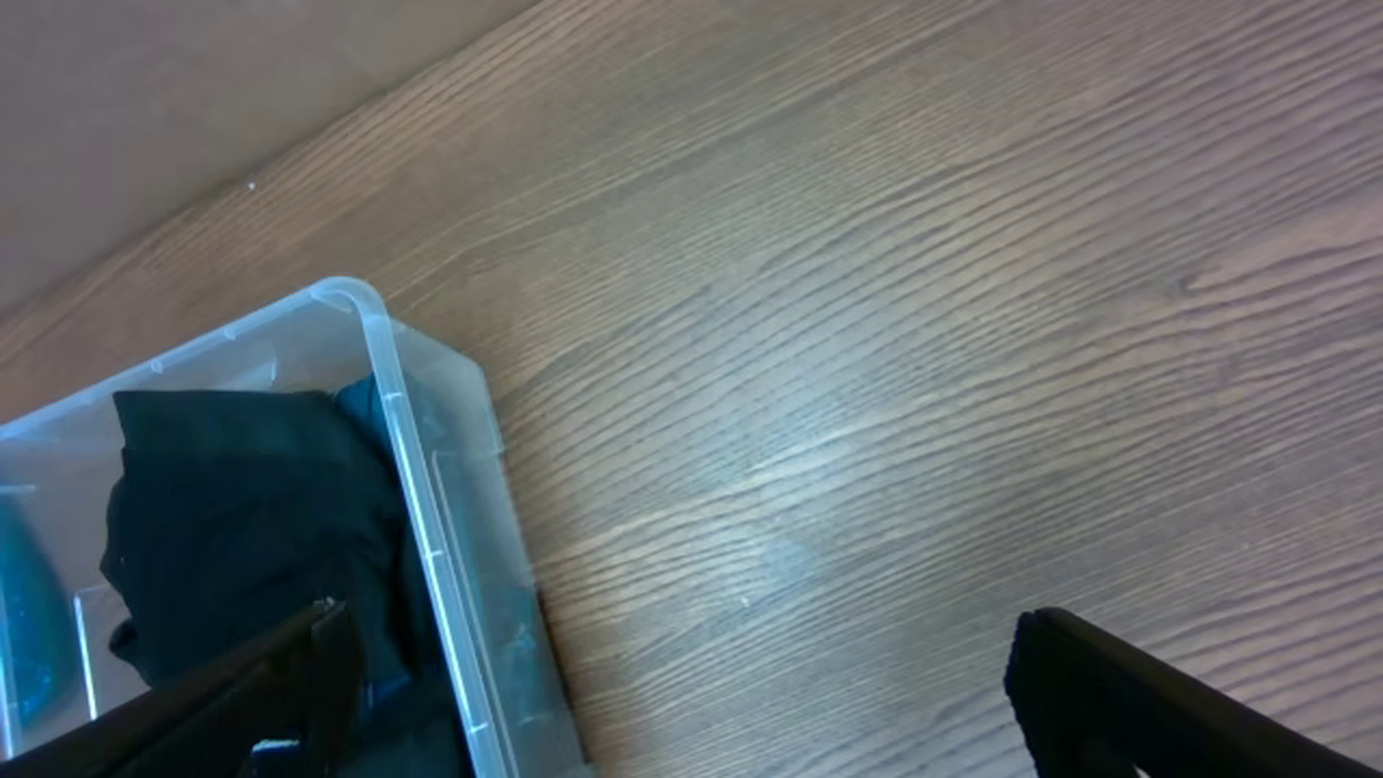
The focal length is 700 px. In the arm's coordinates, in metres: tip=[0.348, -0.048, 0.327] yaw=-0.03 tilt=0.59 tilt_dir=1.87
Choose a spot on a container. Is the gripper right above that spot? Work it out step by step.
Container: at (325, 338)
Where the gripper would land: (806, 513)
Error right in the picture ≈ -0.260 m
Error up in the picture ≈ 0.096 m
Picture right, in the arm's axes = (cos(yaw), sin(yaw)) = (cos(-0.03), sin(-0.03)) = (1.000, -0.030)
Picture up, in the arm's axes = (-sin(yaw), cos(yaw)) = (0.030, 1.000)
Move = error right * picture right + error up * picture up = -0.260 * (1.000, -0.030) + 0.096 * (0.030, 1.000) = (-0.257, 0.104) m
Goal = tip + move = (0.348, -0.048) + (-0.257, 0.104) = (0.091, 0.056) m
Length of the move = sqrt((-0.257)^2 + 0.104^2) = 0.277 m
Lined up (within 0.02 m)? 0.277 >= 0.02, so no
